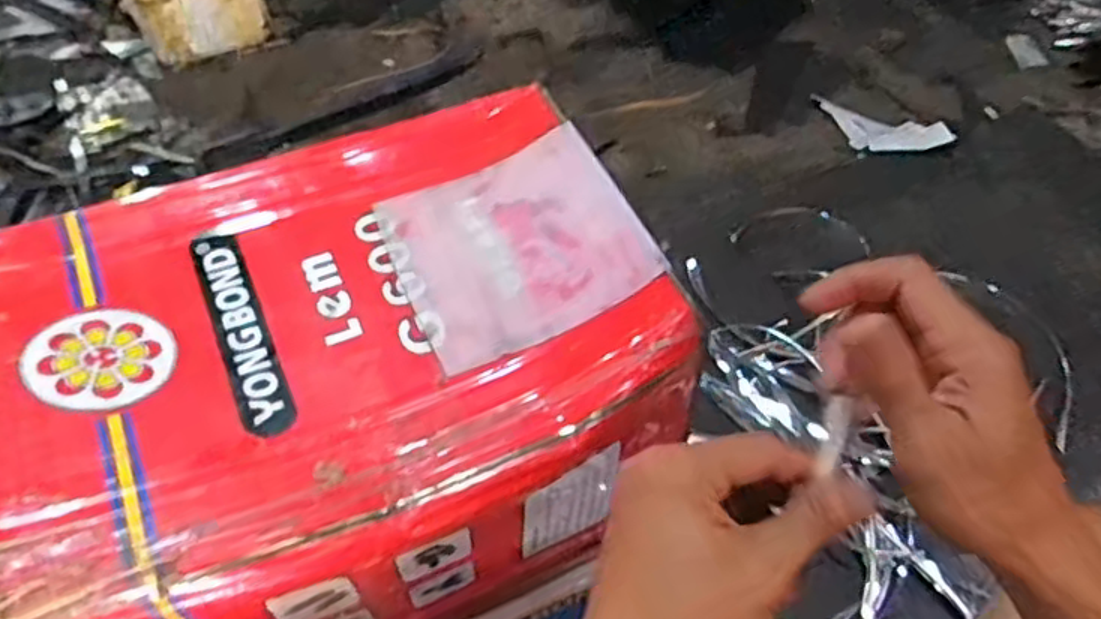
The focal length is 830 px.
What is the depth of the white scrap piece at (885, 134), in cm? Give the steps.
Opposite edges: (818, 108), (956, 137)
Actual span: about 21.4 cm
Span in the image = sqrt((956 - 818)^2 + (137 - 108)^2) = 141 px
Depth = focal length * actual span / span in the image = 830 * 21.4 / 141 = 126.0 cm
